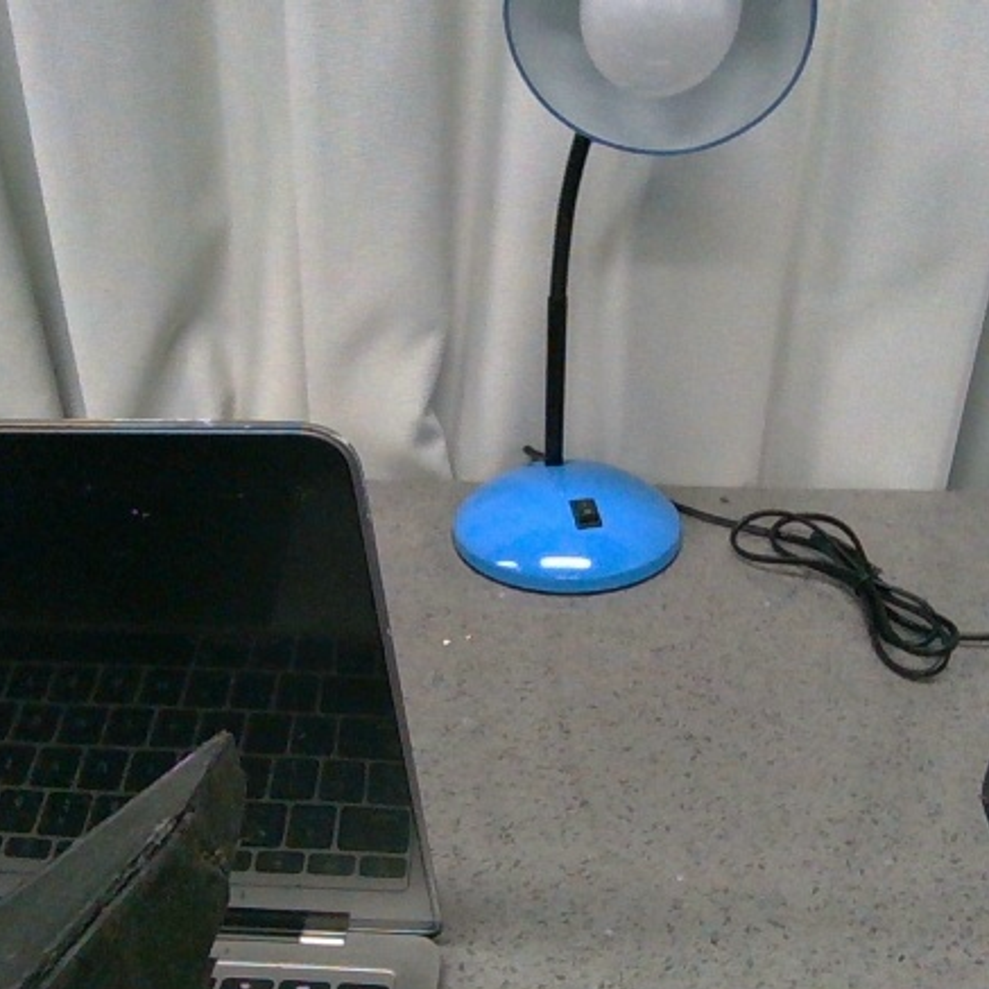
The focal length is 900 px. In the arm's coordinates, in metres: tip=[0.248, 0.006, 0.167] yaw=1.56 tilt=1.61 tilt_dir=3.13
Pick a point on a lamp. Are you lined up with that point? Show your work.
Lamp: at (648, 78)
Spot straight below the gripper: below the image
Error right in the image ≈ 0.043 m
Error up in the image ≈ 0.316 m
Image right, in the arm's axes = (cos(yaw), sin(yaw)) = (cos(1.56), sin(1.56)) = (0.011, 1.000)
Image up, in the arm's axes = (-sin(yaw), cos(yaw)) = (-1.000, 0.011)
Move = error right × image right + error up × image up = 0.043 × (0.011, 1.000) + 0.316 × (-1.000, 0.011) = (-0.316, 0.046) m
Goal = tip + move = (0.248, 0.006) + (-0.316, 0.046) = (-0.068, 0.052) m
Distance to move = √((-0.316)² + 0.046²) = 0.319 m
Lined up (within 0.02 m)? 0.319 ≥ 0.02, so no
